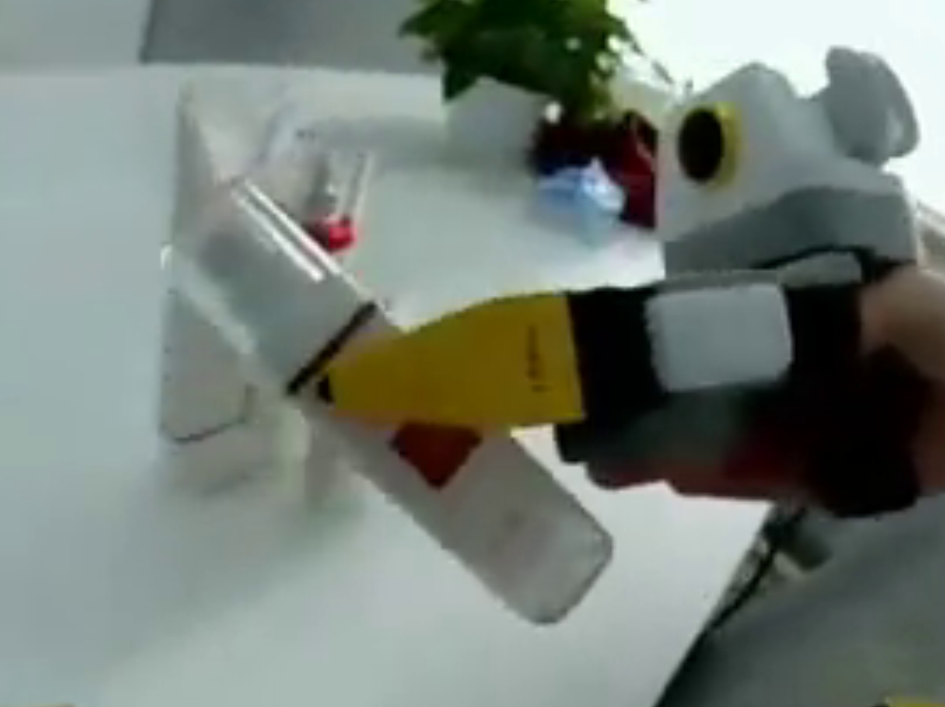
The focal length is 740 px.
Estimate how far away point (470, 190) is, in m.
0.919
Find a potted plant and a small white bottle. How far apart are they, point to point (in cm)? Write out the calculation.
Potted plant: pixel (519, 33), depth ~ 91.4 cm
Small white bottle: pixel (250, 267), depth ~ 14.9 cm
Gap across the image ~ 49.0 cm
Depth gap = 91.4 - 14.9 = 76.5 cm
Total distance = sqrt(gap across the image**2 + depth gap**2) = sqrt(49.0**2 + 76.5**2) = 90.8 cm
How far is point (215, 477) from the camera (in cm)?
35.4
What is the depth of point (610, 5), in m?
0.989
